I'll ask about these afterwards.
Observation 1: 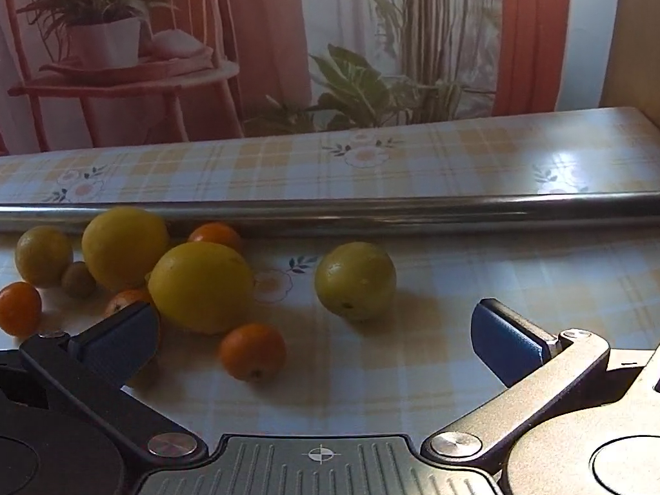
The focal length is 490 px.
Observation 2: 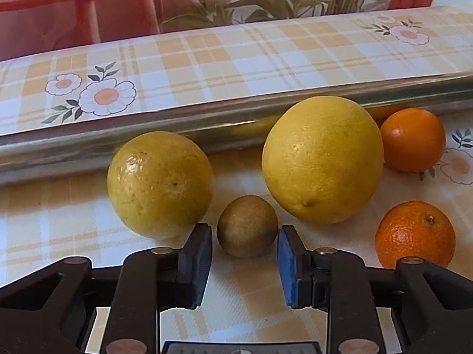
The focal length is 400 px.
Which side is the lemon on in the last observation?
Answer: Right.
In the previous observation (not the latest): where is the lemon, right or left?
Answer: Left.
